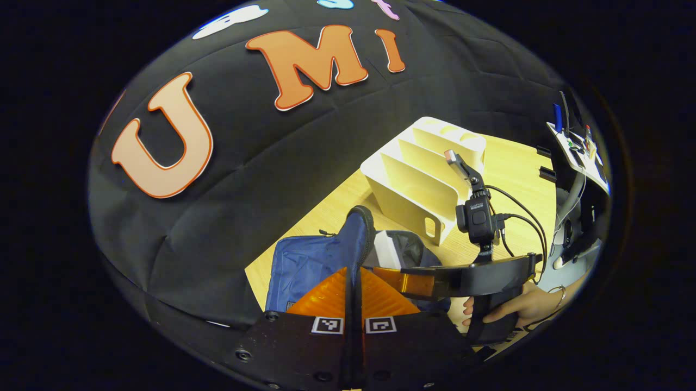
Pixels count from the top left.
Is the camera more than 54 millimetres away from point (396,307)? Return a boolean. true
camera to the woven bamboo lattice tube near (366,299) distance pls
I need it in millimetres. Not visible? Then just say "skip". skip
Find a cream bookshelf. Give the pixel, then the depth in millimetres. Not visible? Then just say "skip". (424,174), 370 millimetres
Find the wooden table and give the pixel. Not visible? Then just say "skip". (331,212)
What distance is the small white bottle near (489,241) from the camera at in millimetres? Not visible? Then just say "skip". skip
